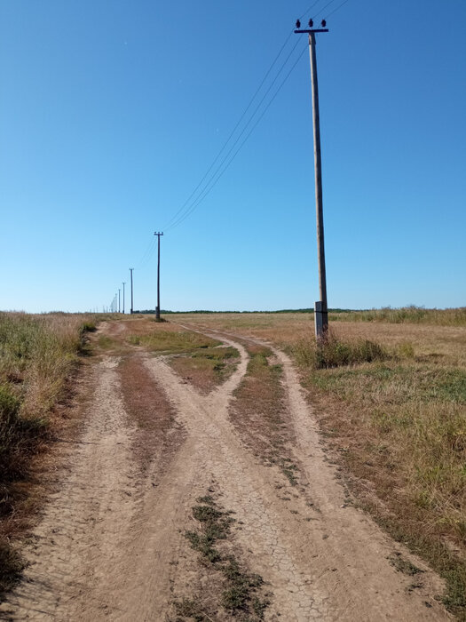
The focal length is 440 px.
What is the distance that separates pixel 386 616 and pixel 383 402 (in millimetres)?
5930

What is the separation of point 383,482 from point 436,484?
70 centimetres

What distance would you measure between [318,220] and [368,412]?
8.75m

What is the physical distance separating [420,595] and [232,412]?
588 centimetres

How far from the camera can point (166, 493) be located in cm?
506

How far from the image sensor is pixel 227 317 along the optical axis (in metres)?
76.9

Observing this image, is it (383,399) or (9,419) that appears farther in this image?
(383,399)

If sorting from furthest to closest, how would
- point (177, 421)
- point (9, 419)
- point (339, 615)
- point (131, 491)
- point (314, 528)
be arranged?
1. point (177, 421)
2. point (9, 419)
3. point (131, 491)
4. point (314, 528)
5. point (339, 615)

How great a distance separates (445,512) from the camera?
4305 mm

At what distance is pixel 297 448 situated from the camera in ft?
22.5

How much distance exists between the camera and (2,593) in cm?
319

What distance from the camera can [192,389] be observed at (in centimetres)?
1134

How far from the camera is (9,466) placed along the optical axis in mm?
5363

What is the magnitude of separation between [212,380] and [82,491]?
765 cm

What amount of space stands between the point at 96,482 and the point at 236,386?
6611mm

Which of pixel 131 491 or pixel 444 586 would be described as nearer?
pixel 444 586

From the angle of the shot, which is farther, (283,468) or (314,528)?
(283,468)

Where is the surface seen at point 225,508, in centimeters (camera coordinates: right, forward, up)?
(-8, 468, -210)

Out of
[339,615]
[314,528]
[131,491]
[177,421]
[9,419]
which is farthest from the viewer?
[177,421]

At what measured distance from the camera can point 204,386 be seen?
11867mm

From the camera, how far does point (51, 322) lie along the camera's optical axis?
89.6ft

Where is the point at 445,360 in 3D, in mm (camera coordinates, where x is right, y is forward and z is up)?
(6979, 14461, -1621)

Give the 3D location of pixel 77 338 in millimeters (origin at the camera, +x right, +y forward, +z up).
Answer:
(-7559, 21391, -1361)
